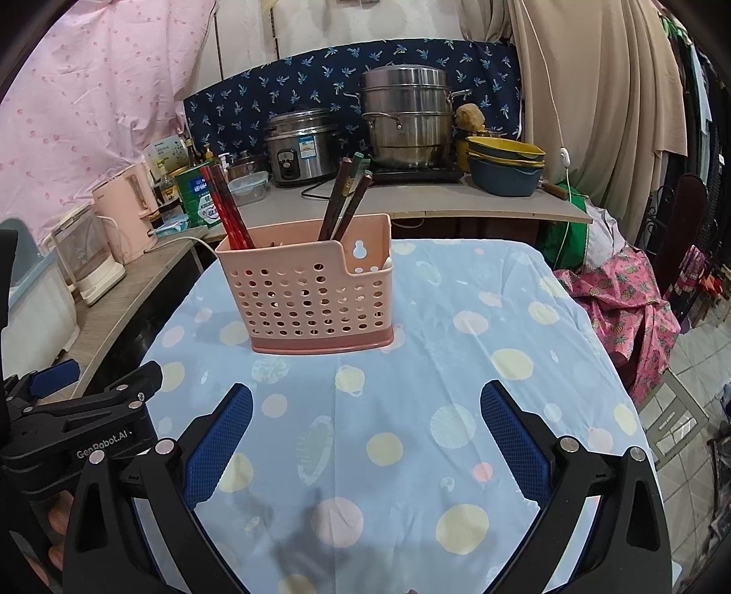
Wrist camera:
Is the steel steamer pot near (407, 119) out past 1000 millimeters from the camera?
nope
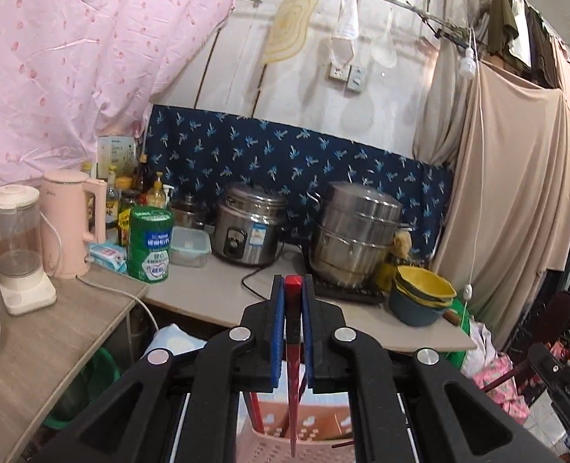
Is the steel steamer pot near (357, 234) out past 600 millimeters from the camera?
yep
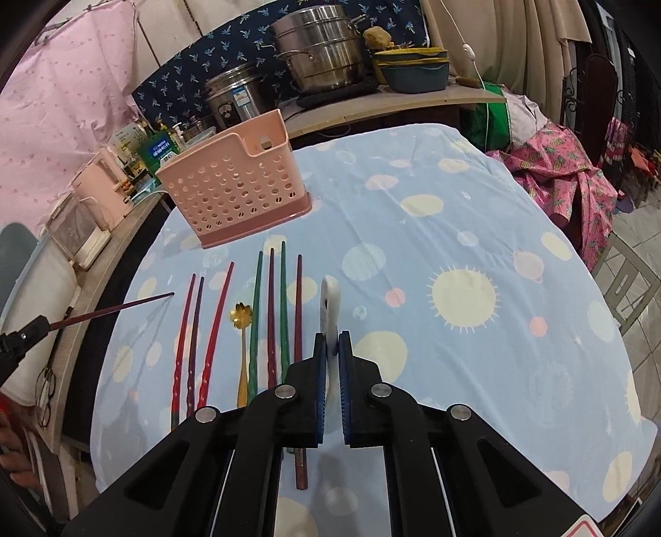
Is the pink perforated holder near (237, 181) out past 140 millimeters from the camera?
yep
